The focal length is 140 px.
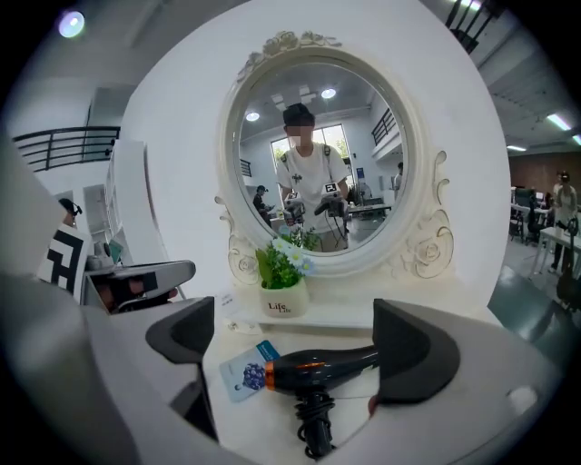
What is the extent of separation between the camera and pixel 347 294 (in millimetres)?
330

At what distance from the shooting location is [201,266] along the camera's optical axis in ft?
1.614

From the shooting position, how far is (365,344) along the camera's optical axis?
25.1 centimetres

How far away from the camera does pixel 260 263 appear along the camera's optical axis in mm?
317

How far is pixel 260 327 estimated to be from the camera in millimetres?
338

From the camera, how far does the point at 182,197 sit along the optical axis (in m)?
0.439

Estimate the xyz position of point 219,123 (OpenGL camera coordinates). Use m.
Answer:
(-0.210, 0.326, -0.318)

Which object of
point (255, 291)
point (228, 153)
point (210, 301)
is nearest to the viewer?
point (210, 301)

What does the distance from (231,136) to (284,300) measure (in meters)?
0.462

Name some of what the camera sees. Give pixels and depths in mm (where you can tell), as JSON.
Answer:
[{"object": "blue-printed packet", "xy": [238, 371]}, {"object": "small potted plant", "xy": [283, 282], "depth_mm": 299}, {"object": "black hair dryer", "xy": [318, 368]}, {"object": "oval mirror", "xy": [318, 155]}]

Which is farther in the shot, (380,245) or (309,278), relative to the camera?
(309,278)

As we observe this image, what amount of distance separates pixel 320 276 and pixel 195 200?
479 mm

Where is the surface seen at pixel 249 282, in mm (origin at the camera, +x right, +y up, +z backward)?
(-138, -175, -442)

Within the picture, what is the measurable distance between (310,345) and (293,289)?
0.172m

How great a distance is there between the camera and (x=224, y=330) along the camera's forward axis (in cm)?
37.6

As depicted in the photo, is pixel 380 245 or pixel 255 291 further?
pixel 255 291

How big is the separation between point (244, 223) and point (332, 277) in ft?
0.919

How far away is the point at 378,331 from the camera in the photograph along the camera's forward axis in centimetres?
6.4
